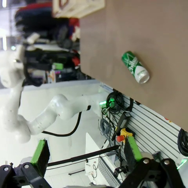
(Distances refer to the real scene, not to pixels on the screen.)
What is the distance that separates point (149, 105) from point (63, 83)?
1.182 m

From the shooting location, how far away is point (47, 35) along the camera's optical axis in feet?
5.081

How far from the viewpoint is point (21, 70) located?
1.748 ft

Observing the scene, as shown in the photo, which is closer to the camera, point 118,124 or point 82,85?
point 118,124

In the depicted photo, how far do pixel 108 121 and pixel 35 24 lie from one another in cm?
135.8

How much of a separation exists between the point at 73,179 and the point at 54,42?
72.92 inches

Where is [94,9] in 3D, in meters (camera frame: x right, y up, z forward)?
(0.010, 0.462, 0.693)

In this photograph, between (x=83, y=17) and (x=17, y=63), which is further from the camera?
(x=83, y=17)

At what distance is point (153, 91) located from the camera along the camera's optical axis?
1.521 feet

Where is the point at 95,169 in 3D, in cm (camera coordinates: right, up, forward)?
(1.8, -57.9, 100.0)

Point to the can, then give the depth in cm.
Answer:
[134, 67], 47.0 cm

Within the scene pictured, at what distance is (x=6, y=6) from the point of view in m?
1.256

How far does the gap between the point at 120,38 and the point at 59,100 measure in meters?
0.493

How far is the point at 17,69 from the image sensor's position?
1.709ft

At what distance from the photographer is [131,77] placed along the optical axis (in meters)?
0.565

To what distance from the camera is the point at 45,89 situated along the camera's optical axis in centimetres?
145.7

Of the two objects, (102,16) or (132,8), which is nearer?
(132,8)

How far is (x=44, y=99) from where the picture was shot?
1478mm
